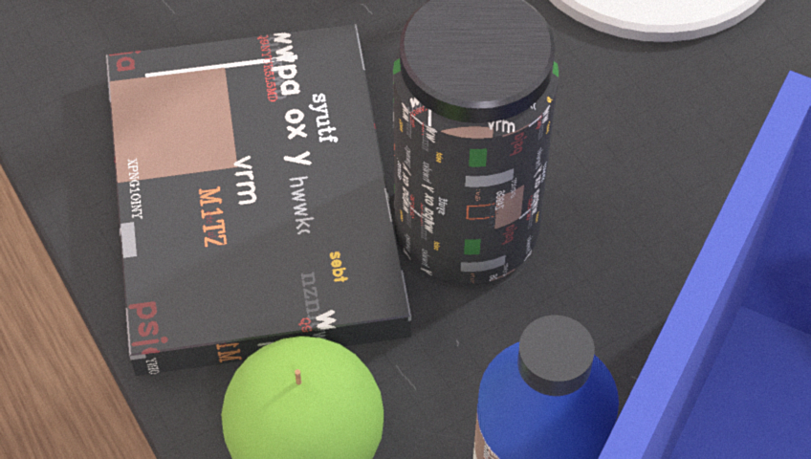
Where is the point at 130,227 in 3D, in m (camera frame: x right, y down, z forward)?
(-0.140, -0.001, 0.824)

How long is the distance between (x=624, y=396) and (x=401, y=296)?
0.394 ft

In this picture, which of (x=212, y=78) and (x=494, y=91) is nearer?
(x=494, y=91)

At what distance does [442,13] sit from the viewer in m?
0.73

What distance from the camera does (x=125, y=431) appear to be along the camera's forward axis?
1.77 meters

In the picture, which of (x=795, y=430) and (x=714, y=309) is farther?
(x=795, y=430)

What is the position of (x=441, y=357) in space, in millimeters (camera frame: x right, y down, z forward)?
(18, 64, 808)

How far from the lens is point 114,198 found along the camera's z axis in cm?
86.0

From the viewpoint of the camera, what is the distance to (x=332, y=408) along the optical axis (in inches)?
28.34

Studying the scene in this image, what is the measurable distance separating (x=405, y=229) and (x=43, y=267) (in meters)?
1.15

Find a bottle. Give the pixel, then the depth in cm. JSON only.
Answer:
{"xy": [546, 397], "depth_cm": 65.2}

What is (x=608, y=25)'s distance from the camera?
91.2cm

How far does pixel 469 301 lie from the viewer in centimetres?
82.5

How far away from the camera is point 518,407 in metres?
0.66

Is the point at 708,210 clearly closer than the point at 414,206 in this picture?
No

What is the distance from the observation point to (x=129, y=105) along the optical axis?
866 mm

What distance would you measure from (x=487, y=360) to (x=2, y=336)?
114.6cm

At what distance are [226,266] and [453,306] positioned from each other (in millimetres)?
117
